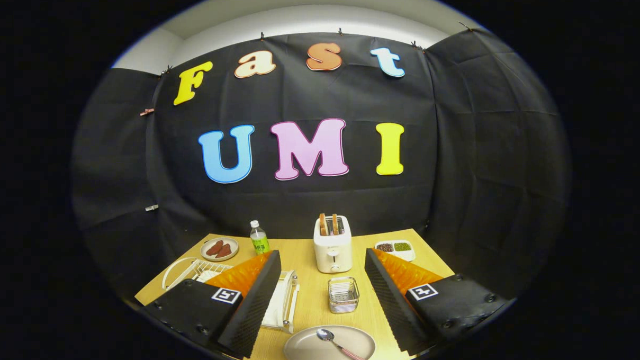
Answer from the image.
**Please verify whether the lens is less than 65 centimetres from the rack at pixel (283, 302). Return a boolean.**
true

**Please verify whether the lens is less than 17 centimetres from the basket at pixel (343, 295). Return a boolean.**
false

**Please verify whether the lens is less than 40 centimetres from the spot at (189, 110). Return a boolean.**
false

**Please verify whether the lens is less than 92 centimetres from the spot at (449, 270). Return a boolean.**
true

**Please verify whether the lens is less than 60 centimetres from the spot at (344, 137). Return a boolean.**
false

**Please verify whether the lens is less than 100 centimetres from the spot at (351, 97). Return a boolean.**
true

